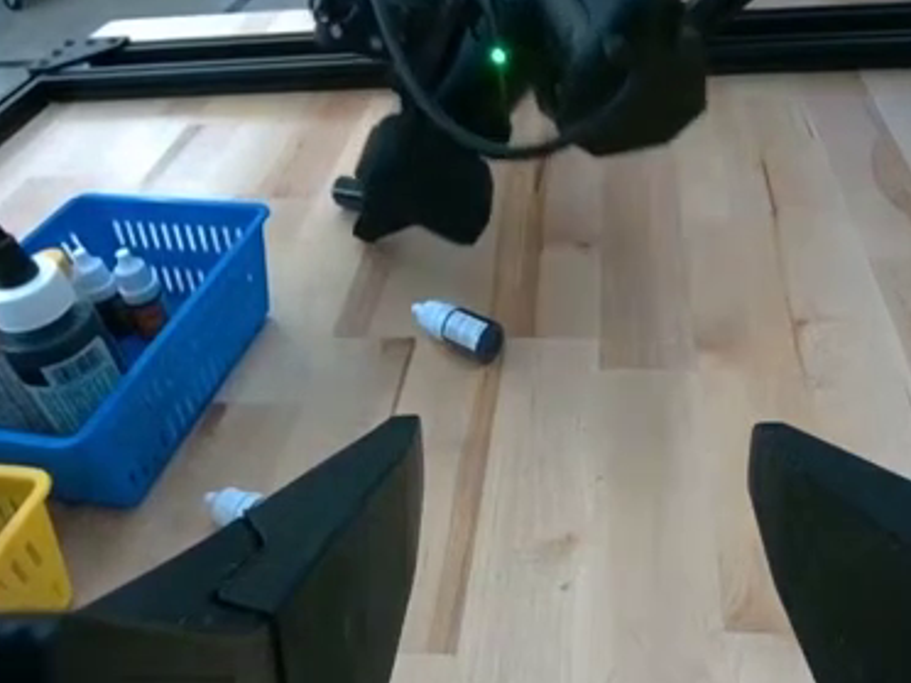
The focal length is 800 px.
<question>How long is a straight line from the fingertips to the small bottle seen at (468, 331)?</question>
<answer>25.0 centimetres.</answer>
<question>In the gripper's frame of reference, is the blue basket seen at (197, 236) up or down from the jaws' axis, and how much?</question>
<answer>Down by 4.2 centimetres.</answer>
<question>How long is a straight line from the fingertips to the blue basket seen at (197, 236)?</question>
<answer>33.2 centimetres.</answer>
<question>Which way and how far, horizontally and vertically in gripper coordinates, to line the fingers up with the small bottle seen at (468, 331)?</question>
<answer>Left by 3.2 centimetres, down by 7.4 centimetres.</answer>
